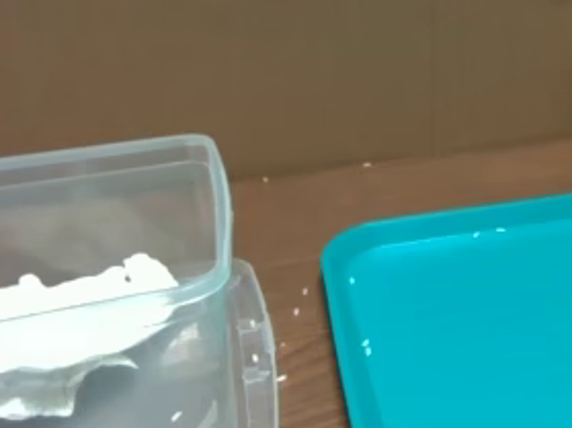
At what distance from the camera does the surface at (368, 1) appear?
Roughly 56.3 cm

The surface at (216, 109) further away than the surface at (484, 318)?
Yes

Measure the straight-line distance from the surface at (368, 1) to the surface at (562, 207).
Roughly 23.9 cm

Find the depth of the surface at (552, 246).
Roughly 45.0 cm

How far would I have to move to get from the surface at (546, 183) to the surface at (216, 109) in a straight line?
Roughly 29.2 cm

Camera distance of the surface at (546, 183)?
Roughly 54.5 cm

